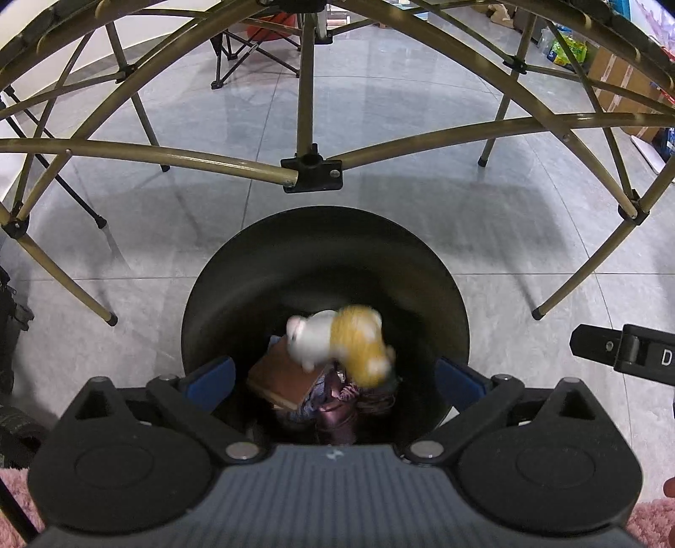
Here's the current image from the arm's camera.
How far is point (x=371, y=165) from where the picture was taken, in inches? I'd say 27.2 in.
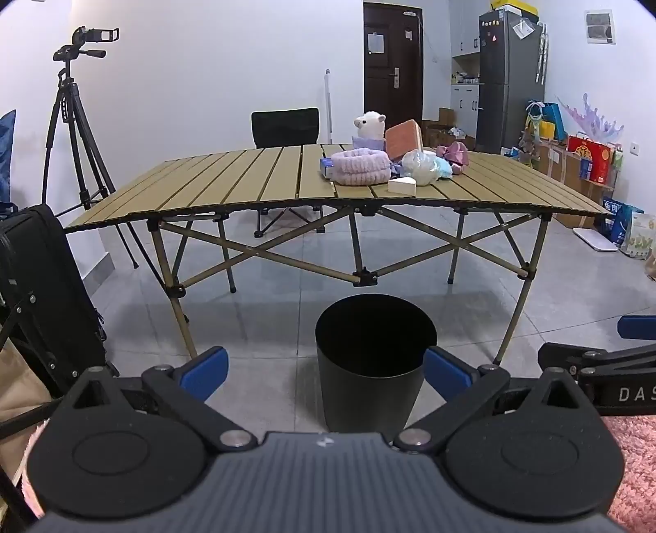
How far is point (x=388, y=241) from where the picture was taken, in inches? I'd say 55.6 in.
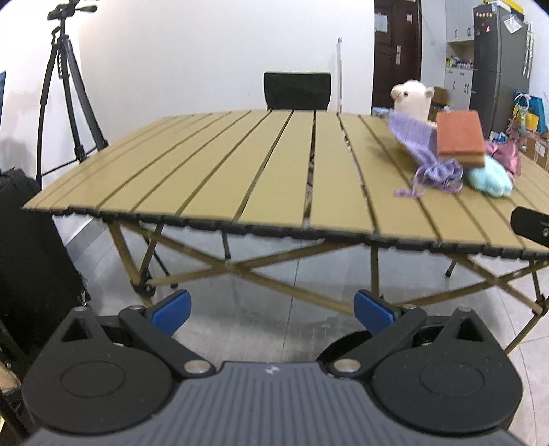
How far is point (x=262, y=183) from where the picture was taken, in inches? I'd say 10.8 in.
